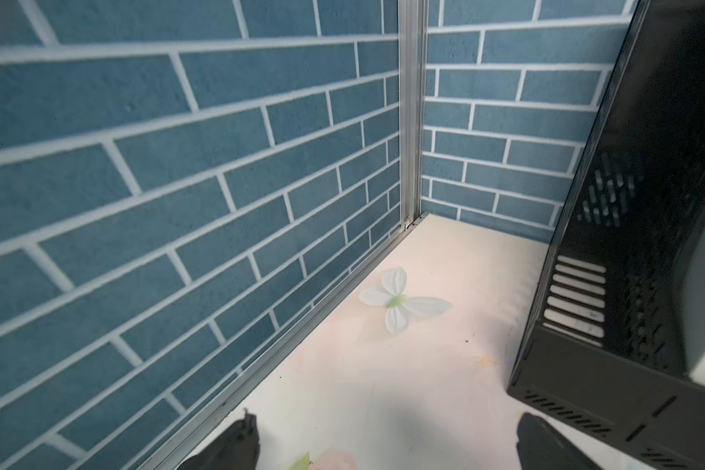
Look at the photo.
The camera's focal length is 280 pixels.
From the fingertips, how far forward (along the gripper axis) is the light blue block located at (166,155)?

About 6.4 in along the axis.

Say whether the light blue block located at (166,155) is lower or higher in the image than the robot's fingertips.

In the image, the light blue block located at (166,155) appears higher than the robot's fingertips.

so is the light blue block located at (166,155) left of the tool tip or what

yep

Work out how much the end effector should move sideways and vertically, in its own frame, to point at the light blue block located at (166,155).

It's 6.7 in to the left and 2.3 in up.

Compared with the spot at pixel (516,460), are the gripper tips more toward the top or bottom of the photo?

The gripper tips are closer to the top edge than the spot at pixel (516,460).

